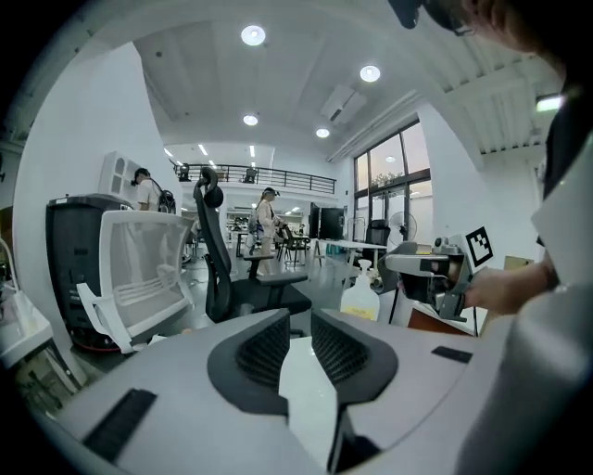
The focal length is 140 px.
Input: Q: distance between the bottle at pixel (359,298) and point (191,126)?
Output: 7.37 m
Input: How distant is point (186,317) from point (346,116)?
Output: 6.37 m
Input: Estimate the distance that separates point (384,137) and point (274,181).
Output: 4.60 m
